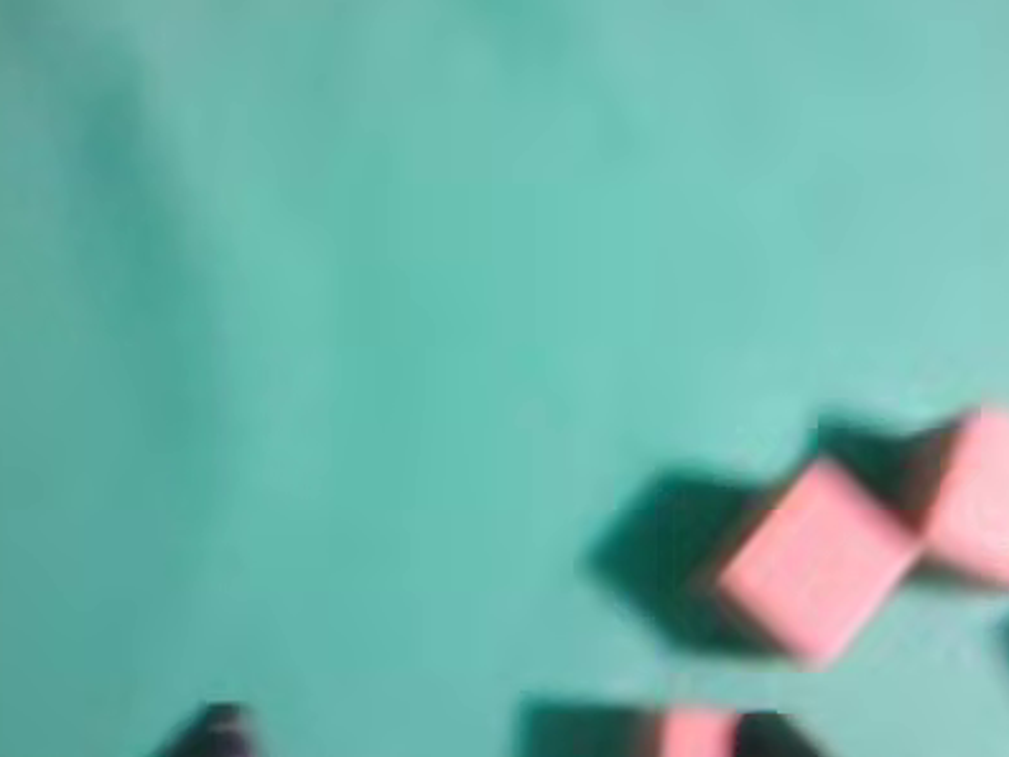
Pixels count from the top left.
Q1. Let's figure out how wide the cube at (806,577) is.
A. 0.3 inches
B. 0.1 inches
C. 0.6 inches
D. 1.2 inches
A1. D

